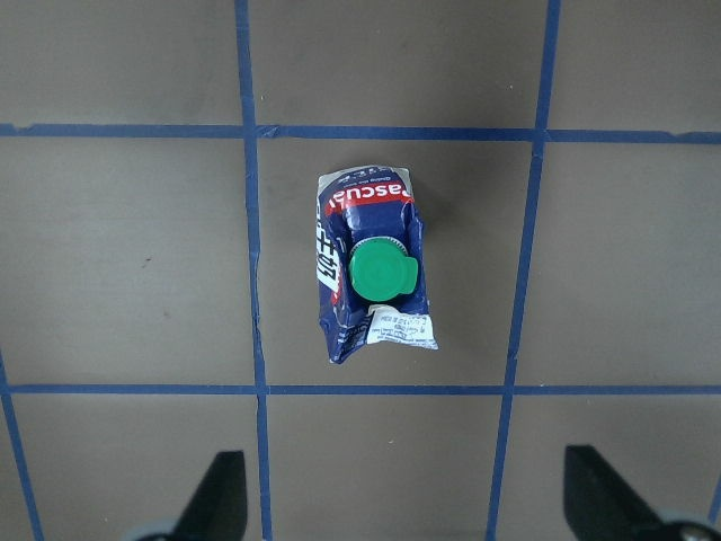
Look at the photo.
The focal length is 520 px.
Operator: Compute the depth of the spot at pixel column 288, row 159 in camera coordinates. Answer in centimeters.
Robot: 43.1 centimeters
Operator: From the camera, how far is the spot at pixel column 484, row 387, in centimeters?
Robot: 50.3 centimeters
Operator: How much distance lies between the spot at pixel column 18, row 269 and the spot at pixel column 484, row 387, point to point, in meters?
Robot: 0.436 meters
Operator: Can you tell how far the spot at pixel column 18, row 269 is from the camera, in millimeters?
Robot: 458 millimeters
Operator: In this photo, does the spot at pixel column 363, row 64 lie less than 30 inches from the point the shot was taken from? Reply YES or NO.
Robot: YES
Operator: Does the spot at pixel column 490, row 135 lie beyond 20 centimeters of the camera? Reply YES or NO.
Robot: YES
